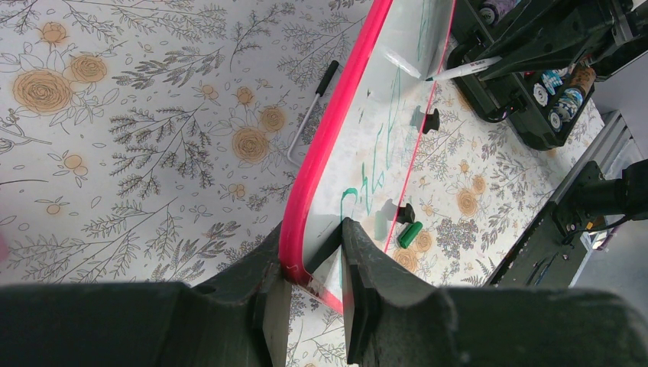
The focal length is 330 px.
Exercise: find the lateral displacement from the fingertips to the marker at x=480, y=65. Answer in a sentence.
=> Centering the tool tip on the marker at x=480, y=65 calls for a sideways translation of 0.155 m right.
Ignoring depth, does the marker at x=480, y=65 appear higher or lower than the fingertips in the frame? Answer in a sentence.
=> In the frame, the marker at x=480, y=65 appears higher than the fingertips.
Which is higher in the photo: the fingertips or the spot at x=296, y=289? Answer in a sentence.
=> The fingertips are higher in the photo.
